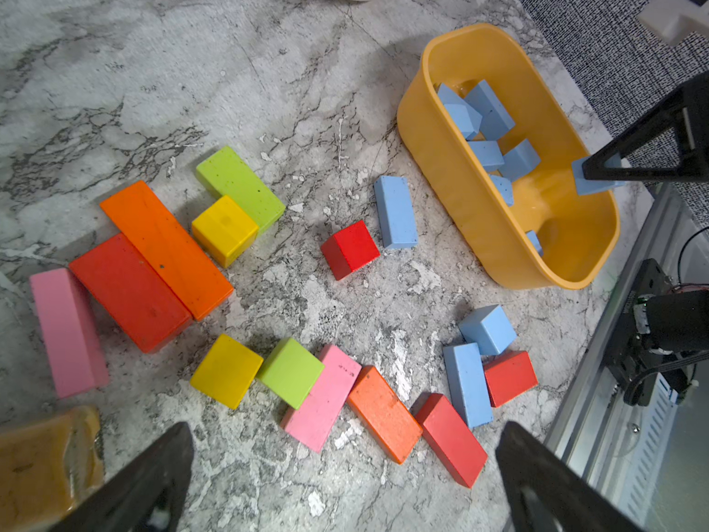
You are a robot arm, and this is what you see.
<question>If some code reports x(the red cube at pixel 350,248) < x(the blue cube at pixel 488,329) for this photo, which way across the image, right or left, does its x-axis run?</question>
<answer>Right</answer>
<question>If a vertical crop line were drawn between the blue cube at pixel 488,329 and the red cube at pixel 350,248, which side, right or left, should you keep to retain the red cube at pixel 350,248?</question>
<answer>Left</answer>
